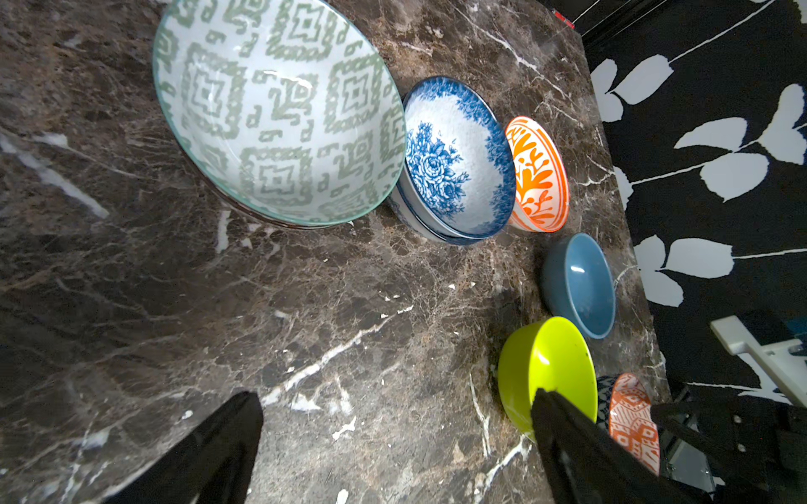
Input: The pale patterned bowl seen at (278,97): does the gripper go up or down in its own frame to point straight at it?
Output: up
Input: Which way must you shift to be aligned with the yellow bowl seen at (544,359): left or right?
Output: right
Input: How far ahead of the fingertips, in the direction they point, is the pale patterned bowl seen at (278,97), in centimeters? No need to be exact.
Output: 13 centimeters
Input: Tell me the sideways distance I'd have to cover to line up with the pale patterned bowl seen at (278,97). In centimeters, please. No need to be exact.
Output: 7 centimeters to the left
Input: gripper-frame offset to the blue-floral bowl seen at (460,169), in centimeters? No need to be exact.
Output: 6 centimeters to the right; 3 centimeters up; 20 centimeters forward
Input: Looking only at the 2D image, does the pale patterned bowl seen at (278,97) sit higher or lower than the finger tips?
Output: higher
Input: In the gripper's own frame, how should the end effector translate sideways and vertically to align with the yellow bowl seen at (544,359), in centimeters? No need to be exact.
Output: 16 centimeters to the right; 15 centimeters down
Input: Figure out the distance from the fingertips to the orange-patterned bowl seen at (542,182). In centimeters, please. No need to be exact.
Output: 29 centimeters
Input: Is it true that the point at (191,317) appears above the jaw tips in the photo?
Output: yes
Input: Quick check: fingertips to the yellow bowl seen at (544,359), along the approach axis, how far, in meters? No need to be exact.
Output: 0.15 meters
